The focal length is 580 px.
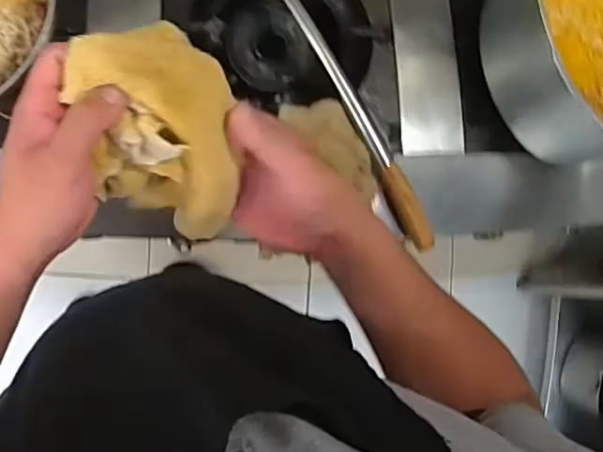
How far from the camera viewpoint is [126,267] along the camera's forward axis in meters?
1.39

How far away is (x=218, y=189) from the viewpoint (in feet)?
1.26

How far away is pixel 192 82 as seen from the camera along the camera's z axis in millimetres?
332

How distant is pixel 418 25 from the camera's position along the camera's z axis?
0.73 meters

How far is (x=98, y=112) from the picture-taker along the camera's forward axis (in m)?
0.30

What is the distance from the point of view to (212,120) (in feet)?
1.14

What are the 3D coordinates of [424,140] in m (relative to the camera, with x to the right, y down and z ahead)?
(0.163, -0.101, 0.736)

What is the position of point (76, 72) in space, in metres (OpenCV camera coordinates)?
(-0.129, -0.088, 0.304)

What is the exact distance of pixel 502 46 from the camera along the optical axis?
68.8cm

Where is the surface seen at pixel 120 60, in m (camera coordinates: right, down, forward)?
(-0.101, -0.094, 0.305)

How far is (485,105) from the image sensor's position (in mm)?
734

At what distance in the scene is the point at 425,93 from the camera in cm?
73.9
